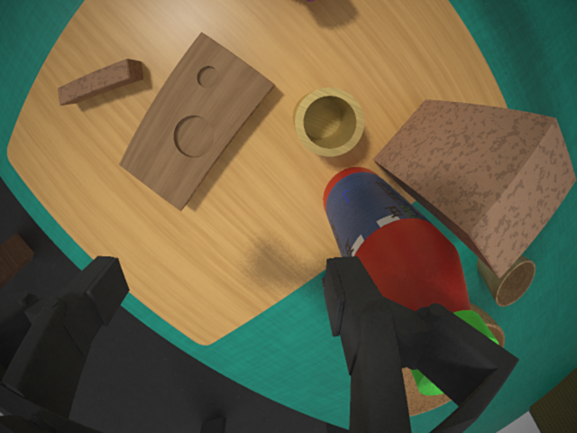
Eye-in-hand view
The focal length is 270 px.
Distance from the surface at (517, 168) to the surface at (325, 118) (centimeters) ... 12.5 centimeters
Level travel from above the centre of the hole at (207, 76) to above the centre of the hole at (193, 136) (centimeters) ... 4.0 centimeters
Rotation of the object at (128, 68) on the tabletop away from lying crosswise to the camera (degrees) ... 5 degrees
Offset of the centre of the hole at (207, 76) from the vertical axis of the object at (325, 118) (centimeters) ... 7.7 centimeters
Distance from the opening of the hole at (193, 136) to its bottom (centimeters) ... 0.4 centimeters
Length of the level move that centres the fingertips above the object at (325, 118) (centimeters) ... 6.3 centimeters
